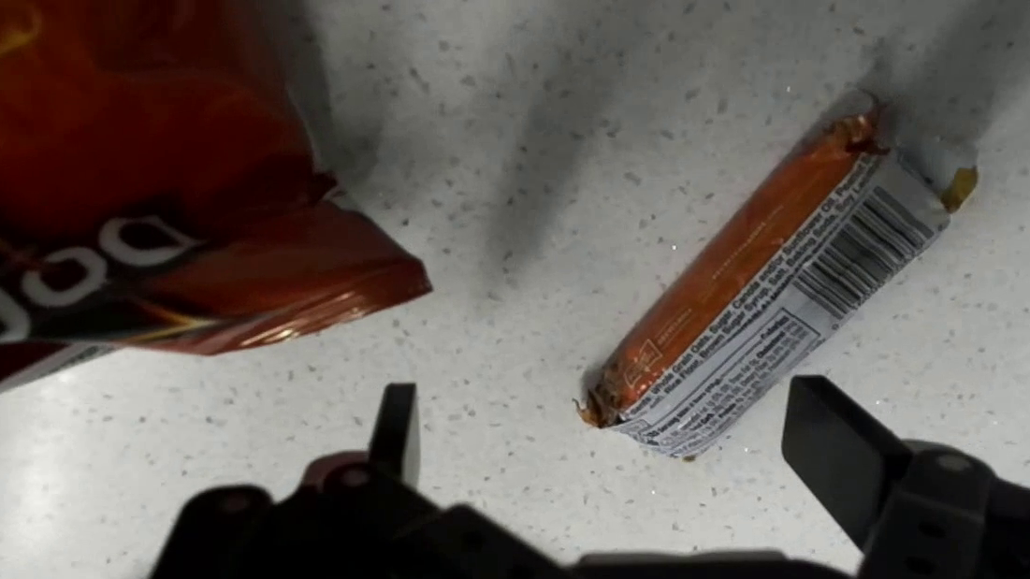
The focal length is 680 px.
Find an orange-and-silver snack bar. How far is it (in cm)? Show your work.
Position in the image: (757, 298)
Endpoints: (722, 229), (833, 334)
Span in pixels = √((833 − 722)² + (334 − 229)²) = 153 px
Physical span ≈ 4.2 cm
Depth = focal length × physical span ÷ span in pixels = 680 × 4.2 ÷ 153 = 18.7 cm
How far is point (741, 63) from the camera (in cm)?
17.8
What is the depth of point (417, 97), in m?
0.174
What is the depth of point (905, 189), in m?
0.174
